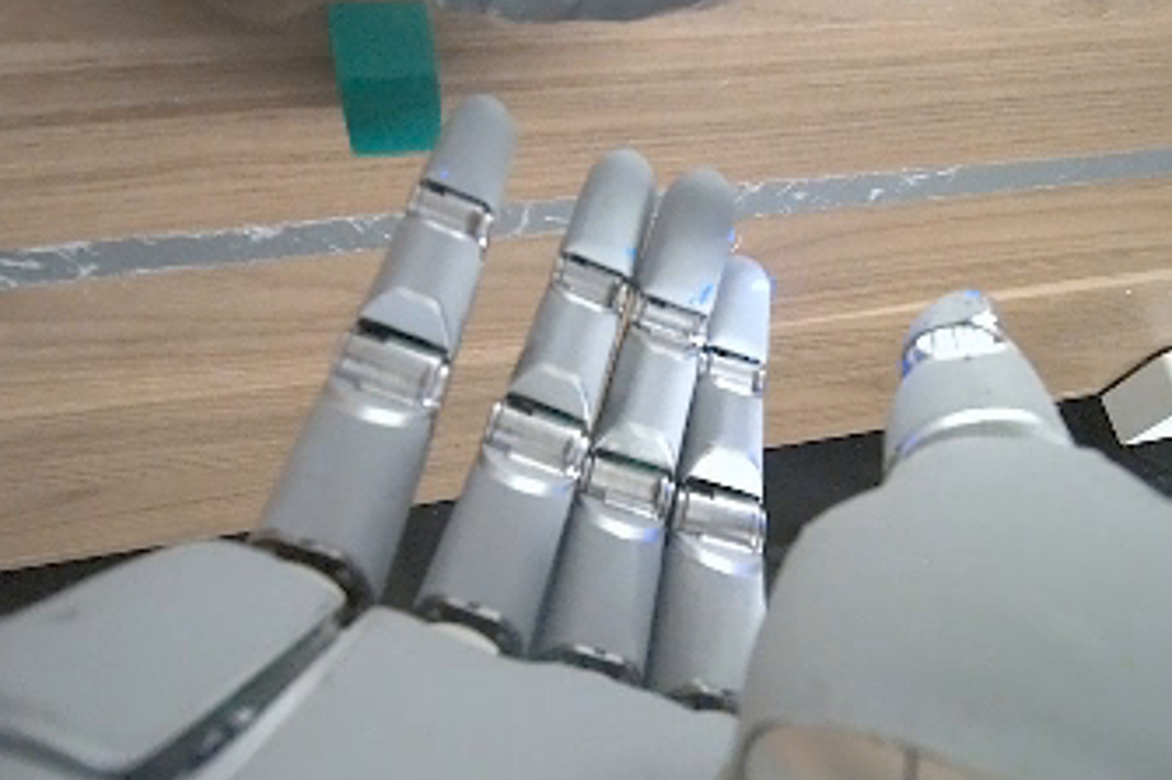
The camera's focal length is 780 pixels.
Operator: Looking at the small teal block at (376, 26), how wide is it?
Robot: 2.6 cm
Operator: What's the depth to the small teal block at (376, 26)?
Robot: 20.6 cm
